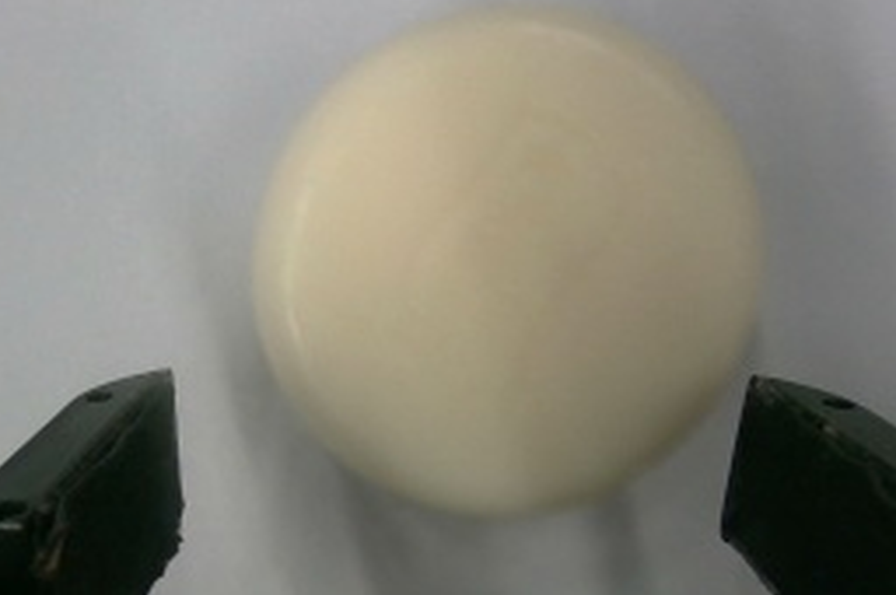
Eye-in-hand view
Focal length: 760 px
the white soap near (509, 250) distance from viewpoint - 9.1cm.
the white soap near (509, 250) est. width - 6.3cm.
